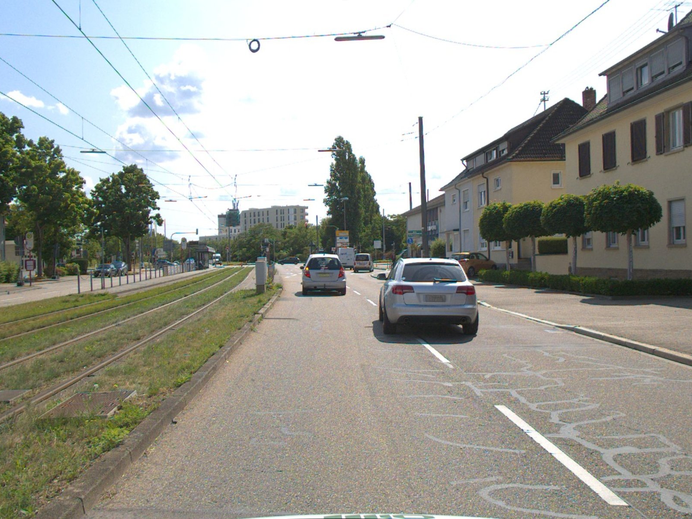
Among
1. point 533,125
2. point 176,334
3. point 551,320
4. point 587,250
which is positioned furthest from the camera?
point 533,125

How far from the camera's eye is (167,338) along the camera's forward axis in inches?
523

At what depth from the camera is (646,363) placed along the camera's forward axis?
10091mm

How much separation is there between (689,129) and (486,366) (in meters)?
17.4

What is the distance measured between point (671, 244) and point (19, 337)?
21139mm

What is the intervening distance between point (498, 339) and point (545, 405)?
5.63m

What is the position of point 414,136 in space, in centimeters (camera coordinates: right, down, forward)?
(492, -836, 4968)

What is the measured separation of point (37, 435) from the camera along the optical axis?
6064mm

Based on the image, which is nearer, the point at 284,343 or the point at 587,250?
the point at 284,343

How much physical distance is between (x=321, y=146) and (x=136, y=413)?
43.2 metres

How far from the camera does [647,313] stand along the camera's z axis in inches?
648

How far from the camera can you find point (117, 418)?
660 cm

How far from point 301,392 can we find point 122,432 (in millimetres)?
2738

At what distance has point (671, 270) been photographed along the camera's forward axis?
24802mm

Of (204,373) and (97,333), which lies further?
(97,333)

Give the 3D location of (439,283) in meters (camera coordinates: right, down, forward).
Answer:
(1.70, 0.42, 12.69)

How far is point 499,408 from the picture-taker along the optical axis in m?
7.12

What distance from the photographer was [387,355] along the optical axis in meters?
10.9

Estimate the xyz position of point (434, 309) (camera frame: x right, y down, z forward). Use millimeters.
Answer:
(1590, 850, 12542)

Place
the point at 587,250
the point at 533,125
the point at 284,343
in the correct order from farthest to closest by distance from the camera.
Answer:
the point at 533,125
the point at 587,250
the point at 284,343

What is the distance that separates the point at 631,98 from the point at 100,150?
3424 centimetres

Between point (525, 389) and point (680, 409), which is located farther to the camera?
point (525, 389)

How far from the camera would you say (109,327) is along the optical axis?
16.1 m
